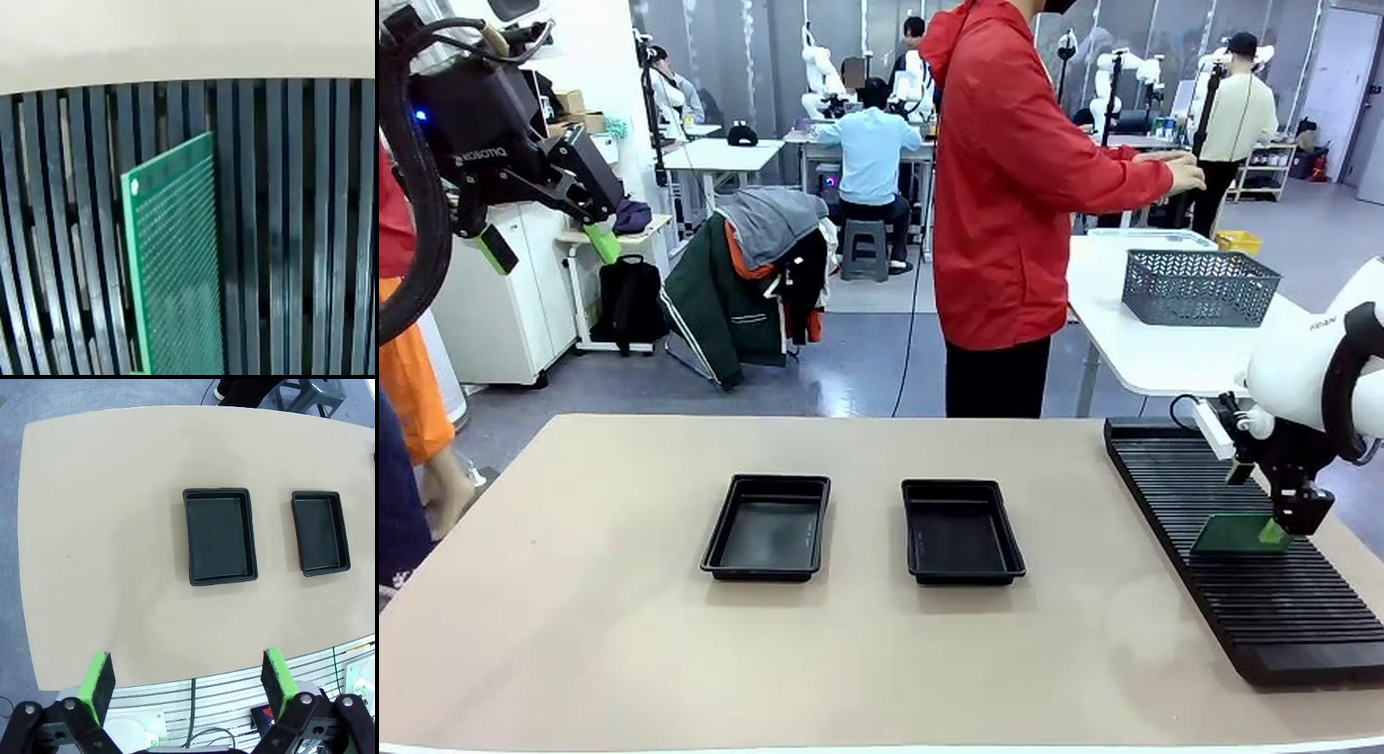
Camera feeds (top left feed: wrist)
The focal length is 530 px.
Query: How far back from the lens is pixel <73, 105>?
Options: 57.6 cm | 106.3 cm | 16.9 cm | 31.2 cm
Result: 16.9 cm
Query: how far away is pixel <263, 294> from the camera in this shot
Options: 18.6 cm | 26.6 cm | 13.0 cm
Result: 18.6 cm
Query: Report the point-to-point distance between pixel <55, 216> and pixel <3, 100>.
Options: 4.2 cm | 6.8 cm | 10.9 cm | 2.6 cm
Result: 4.2 cm
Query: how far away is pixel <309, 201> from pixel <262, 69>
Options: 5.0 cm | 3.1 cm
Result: 5.0 cm
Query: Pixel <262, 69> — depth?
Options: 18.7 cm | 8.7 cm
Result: 18.7 cm
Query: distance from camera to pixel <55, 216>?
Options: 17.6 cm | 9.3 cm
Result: 17.6 cm
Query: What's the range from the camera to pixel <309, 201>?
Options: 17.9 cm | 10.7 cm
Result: 17.9 cm
